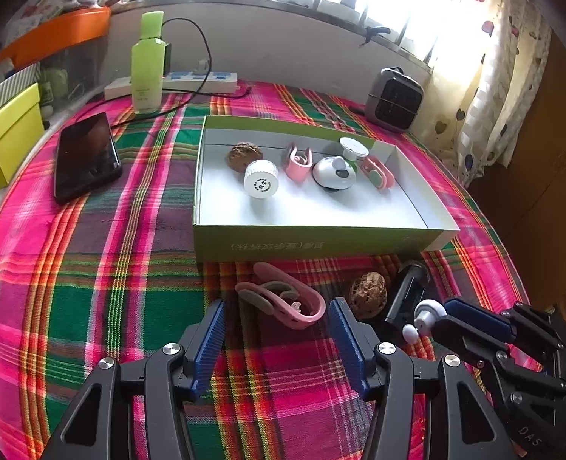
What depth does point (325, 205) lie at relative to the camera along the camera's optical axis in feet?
0.674

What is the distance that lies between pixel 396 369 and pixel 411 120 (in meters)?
0.511

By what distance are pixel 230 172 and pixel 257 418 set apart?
18.9 centimetres

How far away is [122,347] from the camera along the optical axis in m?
0.094

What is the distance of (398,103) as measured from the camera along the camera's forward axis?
1.267 feet

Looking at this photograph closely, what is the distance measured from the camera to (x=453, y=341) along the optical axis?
0.092 metres

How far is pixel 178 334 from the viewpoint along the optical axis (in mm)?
109

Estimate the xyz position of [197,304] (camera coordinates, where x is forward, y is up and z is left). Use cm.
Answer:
(12.3, -4.3, 4.9)

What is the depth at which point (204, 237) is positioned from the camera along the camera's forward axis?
0.121m

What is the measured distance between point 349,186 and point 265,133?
0.335 ft

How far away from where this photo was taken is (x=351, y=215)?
8.08 inches

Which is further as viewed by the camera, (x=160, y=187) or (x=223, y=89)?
(x=223, y=89)

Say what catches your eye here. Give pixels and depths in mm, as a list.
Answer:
- green-sided white box [316,246]: 148 mm
- power strip [199,79]: 323 mm
- white cap [261,178]: 173 mm
- green bottle [149,64]: 210 mm
- small grey heater [393,100]: 384 mm
- black phone [85,157]: 164 mm

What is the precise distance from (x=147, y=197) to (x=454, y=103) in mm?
849

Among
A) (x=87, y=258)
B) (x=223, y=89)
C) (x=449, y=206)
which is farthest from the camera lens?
(x=223, y=89)

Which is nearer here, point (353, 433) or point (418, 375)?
point (418, 375)

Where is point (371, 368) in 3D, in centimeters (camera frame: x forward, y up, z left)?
(6.6, -4.8, -3.1)

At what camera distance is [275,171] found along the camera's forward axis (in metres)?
0.179
